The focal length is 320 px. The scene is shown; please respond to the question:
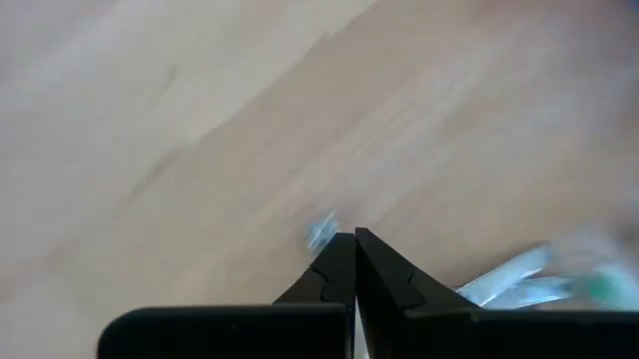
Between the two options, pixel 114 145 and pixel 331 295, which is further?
pixel 114 145

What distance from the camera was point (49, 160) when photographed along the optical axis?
0.540 feet

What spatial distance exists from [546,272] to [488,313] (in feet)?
0.56

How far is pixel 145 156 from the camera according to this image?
16.8 cm

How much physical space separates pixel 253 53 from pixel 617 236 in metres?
0.23

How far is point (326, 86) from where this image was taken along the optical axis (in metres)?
0.18

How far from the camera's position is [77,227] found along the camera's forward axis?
161 mm

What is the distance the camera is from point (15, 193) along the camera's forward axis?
161mm

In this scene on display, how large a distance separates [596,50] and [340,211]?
185 millimetres

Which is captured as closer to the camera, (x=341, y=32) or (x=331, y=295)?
(x=331, y=295)

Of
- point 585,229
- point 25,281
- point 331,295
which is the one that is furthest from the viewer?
point 585,229

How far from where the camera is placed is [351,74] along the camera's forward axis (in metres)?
0.18

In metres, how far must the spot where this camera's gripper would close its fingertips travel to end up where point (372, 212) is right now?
0.07

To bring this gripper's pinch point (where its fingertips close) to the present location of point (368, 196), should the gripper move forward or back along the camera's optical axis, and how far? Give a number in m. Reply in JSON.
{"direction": "forward", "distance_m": 0.064}

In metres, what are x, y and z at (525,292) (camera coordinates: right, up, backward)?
(0.104, -0.056, -0.164)

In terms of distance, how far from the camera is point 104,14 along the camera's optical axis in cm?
17.6

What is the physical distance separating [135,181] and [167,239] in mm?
35

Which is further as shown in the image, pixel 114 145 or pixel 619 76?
pixel 619 76

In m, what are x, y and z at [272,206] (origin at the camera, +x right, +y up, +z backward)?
(-0.026, -0.013, -0.169)

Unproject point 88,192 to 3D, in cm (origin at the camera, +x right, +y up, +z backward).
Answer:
(-12.0, -0.5, -16.4)

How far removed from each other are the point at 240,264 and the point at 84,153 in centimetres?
10.0

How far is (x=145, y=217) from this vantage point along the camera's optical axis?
0.16 m

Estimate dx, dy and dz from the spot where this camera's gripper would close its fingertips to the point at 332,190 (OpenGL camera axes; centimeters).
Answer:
(-0.4, 1.5, -6.3)

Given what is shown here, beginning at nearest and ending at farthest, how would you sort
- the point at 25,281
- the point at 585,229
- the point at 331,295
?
the point at 331,295 → the point at 25,281 → the point at 585,229

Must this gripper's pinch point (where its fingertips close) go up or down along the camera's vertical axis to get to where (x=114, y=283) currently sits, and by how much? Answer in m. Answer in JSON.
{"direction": "down", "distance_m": 0.031}

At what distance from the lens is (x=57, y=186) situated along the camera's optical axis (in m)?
0.16

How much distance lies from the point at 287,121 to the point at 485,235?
0.12 m
